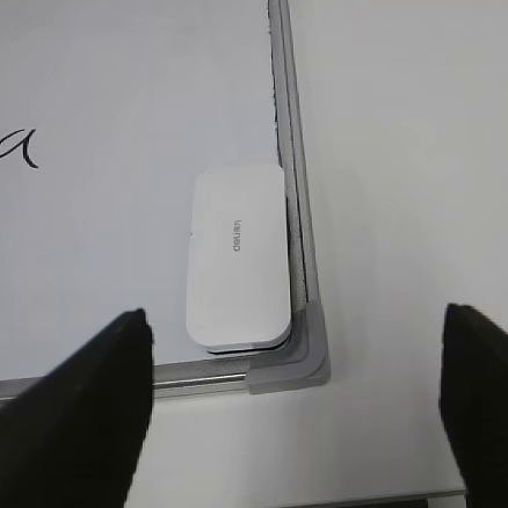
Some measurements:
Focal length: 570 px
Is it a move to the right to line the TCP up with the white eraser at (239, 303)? no
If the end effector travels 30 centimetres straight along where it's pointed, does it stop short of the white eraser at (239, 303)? no
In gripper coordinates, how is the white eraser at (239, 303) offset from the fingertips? left 2.8 centimetres, then down 9.9 centimetres, then forward 17.6 centimetres
